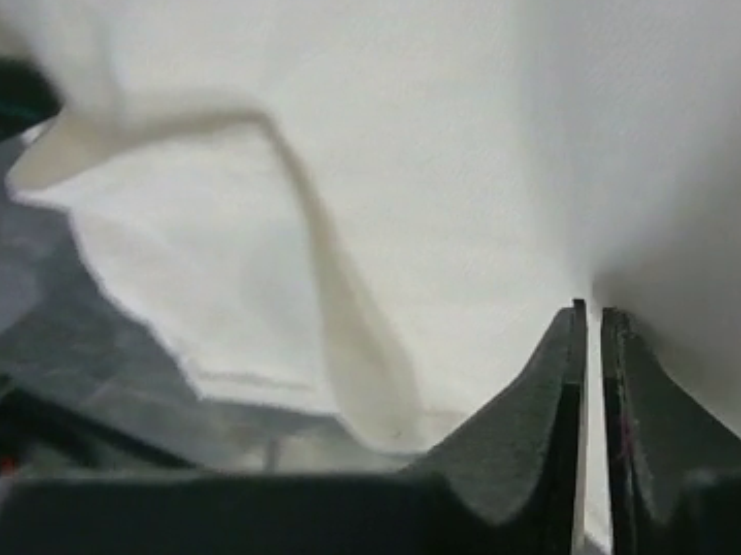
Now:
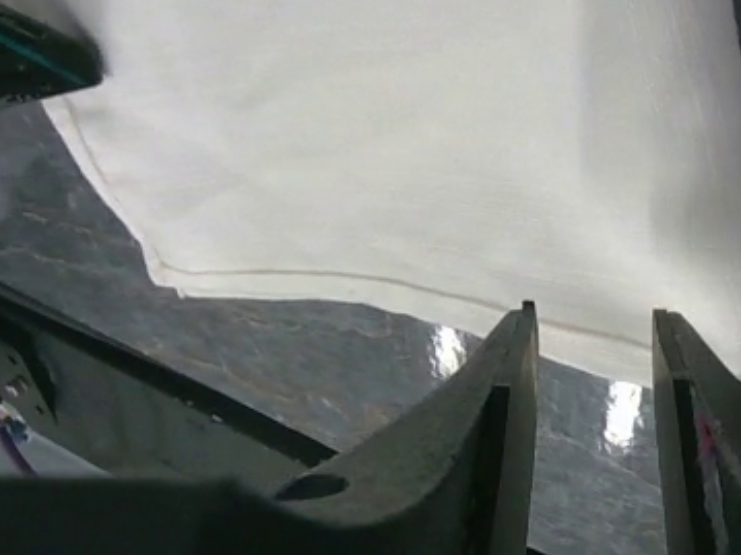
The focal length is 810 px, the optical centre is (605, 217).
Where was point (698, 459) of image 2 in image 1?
on the gripper
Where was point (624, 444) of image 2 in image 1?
out of view
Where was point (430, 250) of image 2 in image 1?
hidden
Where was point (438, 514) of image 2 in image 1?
on the gripper
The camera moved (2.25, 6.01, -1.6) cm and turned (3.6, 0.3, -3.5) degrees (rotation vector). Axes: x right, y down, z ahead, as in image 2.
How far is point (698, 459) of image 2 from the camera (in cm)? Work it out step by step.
Match in image 1: it moves with the camera, so can't triangulate
Depth ~ 8.7 cm
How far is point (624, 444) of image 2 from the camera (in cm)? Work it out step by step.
Match in image 1: out of view, so can't triangulate
Depth ~ 24.8 cm
